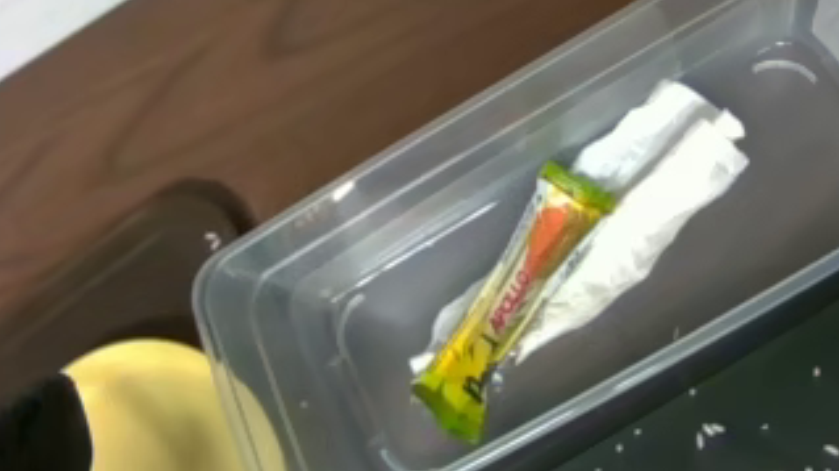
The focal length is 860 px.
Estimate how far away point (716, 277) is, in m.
0.412
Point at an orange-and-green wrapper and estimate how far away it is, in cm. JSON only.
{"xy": [572, 201], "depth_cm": 42.5}
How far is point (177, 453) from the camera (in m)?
0.460
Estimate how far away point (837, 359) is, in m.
0.392
